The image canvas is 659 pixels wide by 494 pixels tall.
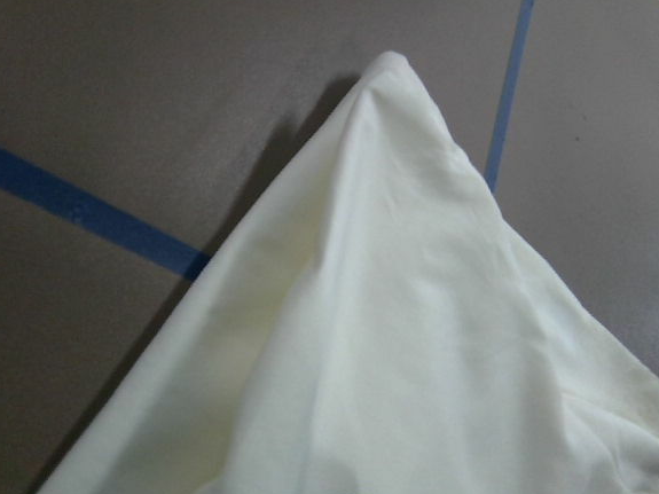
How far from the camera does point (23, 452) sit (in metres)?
0.135

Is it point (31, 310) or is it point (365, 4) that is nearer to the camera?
point (31, 310)

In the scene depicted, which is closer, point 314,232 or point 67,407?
point 67,407

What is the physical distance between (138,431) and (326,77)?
145 millimetres

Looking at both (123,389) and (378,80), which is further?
(378,80)

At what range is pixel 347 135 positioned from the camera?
196 mm

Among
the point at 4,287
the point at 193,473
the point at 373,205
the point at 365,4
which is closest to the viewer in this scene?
the point at 4,287

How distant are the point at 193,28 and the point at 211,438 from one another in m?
0.133

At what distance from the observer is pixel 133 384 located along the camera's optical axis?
0.491ft

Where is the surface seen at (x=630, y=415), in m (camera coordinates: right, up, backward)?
(0.170, -0.095, -0.303)

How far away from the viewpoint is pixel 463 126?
26.6 centimetres

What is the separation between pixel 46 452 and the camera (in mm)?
138

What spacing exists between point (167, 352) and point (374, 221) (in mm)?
91

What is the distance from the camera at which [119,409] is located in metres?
0.147

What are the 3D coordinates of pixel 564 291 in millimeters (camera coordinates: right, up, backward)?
(118, -22, -270)

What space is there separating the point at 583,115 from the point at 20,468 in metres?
0.353

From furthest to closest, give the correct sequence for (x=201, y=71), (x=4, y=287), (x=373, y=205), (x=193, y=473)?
1. (x=373, y=205)
2. (x=201, y=71)
3. (x=193, y=473)
4. (x=4, y=287)

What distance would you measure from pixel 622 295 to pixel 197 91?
1.013 ft

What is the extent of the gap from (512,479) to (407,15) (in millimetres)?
213

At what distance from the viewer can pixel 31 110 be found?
0.144m

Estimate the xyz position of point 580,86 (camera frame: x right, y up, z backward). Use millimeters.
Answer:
(163, 104, -348)

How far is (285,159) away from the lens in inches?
7.73

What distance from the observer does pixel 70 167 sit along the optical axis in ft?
0.489
